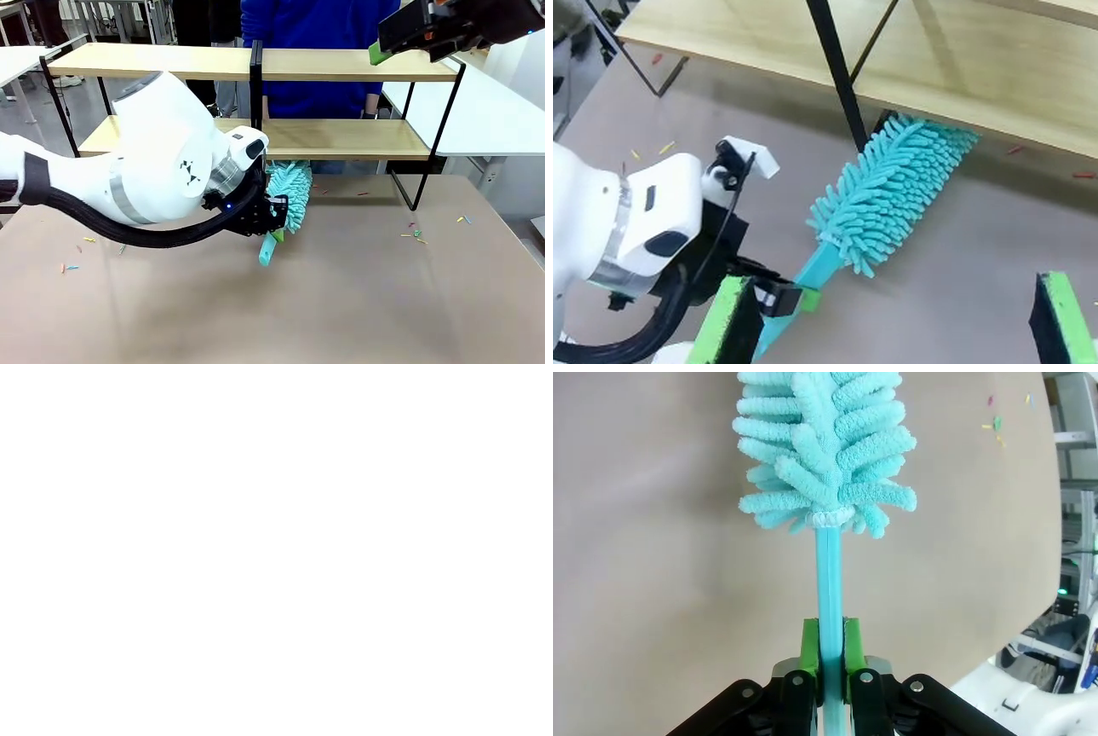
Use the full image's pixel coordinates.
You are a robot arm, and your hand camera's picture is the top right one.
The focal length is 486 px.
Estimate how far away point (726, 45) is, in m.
0.593
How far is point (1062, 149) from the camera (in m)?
0.460
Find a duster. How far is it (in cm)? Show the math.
Location: (885, 189)
Opposite edges: (838, 181), (906, 238)
Apparent span = sqrt((906 - 838)^2 + (238 - 181)^2) = 89 px
Real span ≈ 9.5 cm
Distance = focal length * real span / apparent span = 486 * 9.5 / 89 = 51.9 cm
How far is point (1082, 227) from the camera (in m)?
0.580
